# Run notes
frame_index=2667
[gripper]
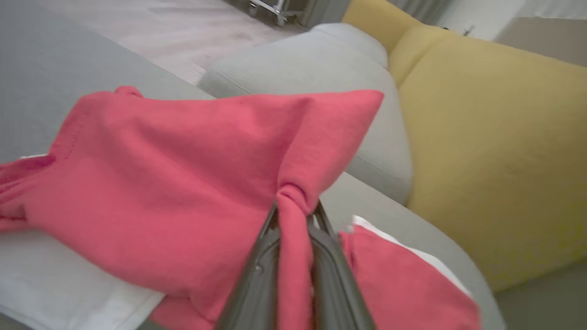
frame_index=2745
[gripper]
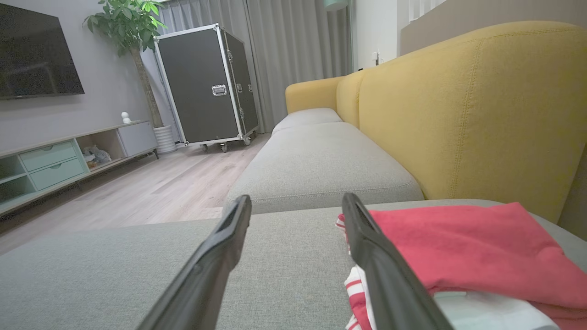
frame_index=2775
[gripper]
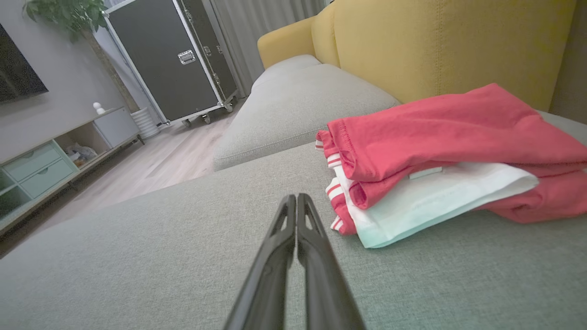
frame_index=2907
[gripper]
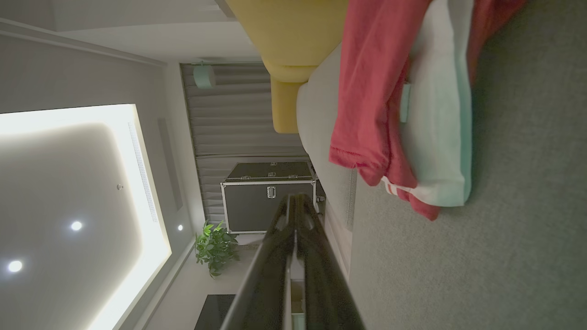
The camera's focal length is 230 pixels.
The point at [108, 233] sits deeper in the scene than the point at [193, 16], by 0.906 meters.
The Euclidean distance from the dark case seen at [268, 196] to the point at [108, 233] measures 1.795 meters.
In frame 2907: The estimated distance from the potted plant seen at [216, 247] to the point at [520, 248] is 3.607 meters.
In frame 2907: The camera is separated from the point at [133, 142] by 2.749 meters.
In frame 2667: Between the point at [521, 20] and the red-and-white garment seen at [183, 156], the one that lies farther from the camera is the point at [521, 20].
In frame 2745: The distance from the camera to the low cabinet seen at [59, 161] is 1.715 meters.
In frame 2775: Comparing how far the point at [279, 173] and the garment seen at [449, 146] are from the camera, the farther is the point at [279, 173].
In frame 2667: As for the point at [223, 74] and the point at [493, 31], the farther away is the point at [493, 31].
